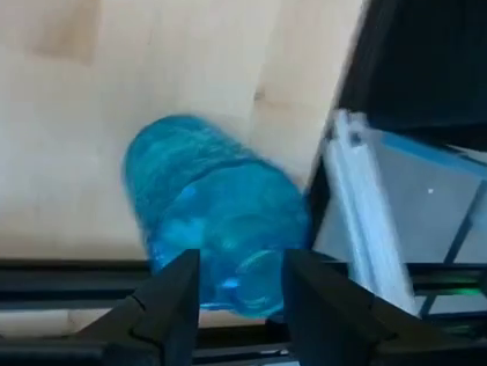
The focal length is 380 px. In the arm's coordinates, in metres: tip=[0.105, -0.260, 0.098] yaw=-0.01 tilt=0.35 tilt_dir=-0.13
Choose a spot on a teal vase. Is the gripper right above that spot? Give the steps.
Teal vase: at (215, 216)
Where the gripper would land: (236, 254)
Offset right in the picture ≈ -0.001 m
Offset up in the picture ≈ 0.007 m
Picture right, in the arm's axes = (cos(yaw), sin(yaw)) = (cos(-0.01), sin(-0.01)) = (1.000, -0.010)
Picture up, in the arm's axes = (-sin(yaw), cos(yaw)) = (0.010, 1.000)
Move = offset right × picture right + offset up × picture up = -0.001 × (1.000, -0.010) + 0.007 × (0.010, 1.000) = (-0.001, 0.007) m
Target = tip + move = (0.105, -0.260) + (-0.001, 0.007) = (0.104, -0.253) m
Length of the move = √((-0.001)² + 0.007²) = 0.007 m
Lined up (within 0.02 m)? 0.007 < 0.02, so yes
